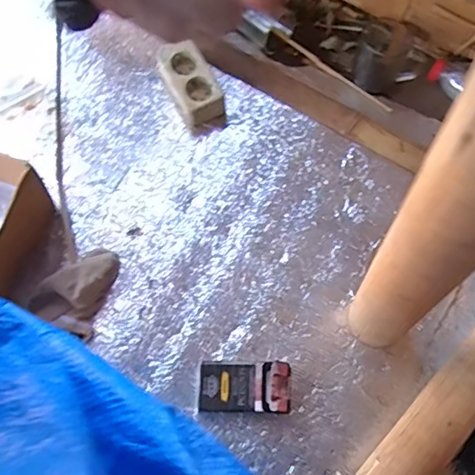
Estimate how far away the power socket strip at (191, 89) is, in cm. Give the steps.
Edge pixels: (169, 43), (211, 121)
Actual span ≈ 12.1 cm
Span in the image = √((211 − 169)² + (121 − 43)²) = 89 px
Focal length ≈ 500 px
Depth = focal length × actual span / span in the image = 500 × 12.1 / 89 = 68.0 cm
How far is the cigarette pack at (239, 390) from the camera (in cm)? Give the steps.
Edge pixels: (198, 385), (291, 388)
Actual span ≈ 10.4 cm
Span in the image = √((291 − 198)² + (388 − 385)²) = 93 px
Depth = focal length × actual span / span in the image = 500 × 10.4 / 93 = 55.9 cm
